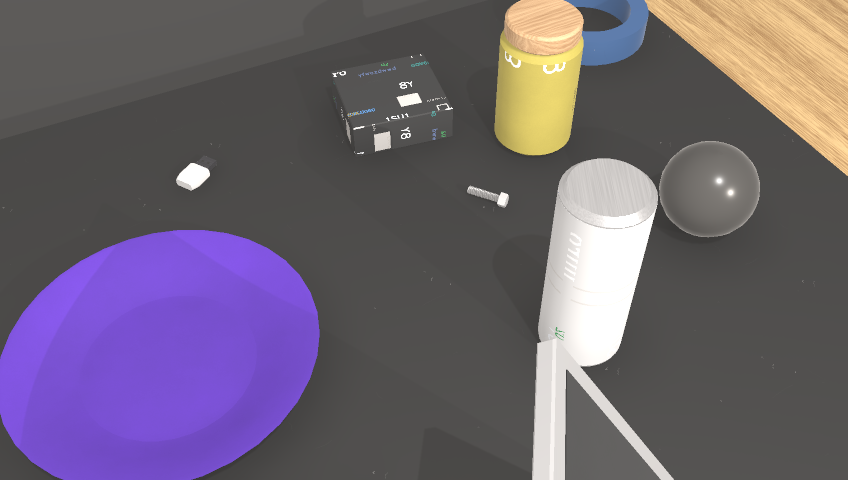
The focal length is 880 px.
Between the can @ column 595, row 256 and the plug @ column 196, row 173, what's closest to the camera?
Options: the can | the plug
the can
How far does the camera sit from point column 739, row 16?
Options: 1184.0 cm | 415.8 cm | 246.4 cm | 701.6 cm
246.4 cm
How far is the ball @ column 709, row 189 from where the picture was taken?
Options: 57.7 cm | 37.4 cm | 24.3 cm | 15.7 cm
57.7 cm
How much distance lies between the plug @ column 196, row 173 and the ball @ column 709, row 189, point to point?
Options: 12.4 cm | 25.8 cm | 17.9 cm | 37.1 cm
37.1 cm
How far away does point column 629, row 296 sit from the point where this was shot?
Options: 33.4 cm | 50.8 cm | 77.2 cm | 22.0 cm
50.8 cm
Taking depth into account, what's the distance between the can @ column 595, row 256 and point column 739, row 16?
Options: 81.0 cm | 134.7 cm | 224.0 cm
224.0 cm
Range to point column 815, row 308?
Options: 57.9 cm | 12.1 cm | 5.5 cm | 26.5 cm
57.9 cm
What distance is the bolt @ column 490, row 196 from the camera at?
Options: 132.7 cm | 64.5 cm | 31.3 cm
64.5 cm
